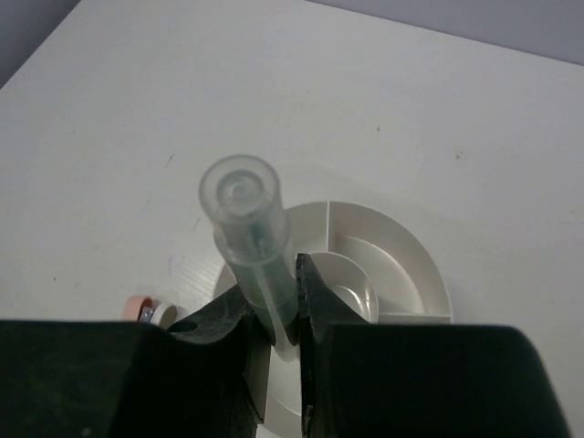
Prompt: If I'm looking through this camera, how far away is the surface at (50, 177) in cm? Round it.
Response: 41 centimeters

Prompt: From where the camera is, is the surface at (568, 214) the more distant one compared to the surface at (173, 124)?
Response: no

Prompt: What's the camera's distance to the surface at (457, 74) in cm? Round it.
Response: 38 centimeters

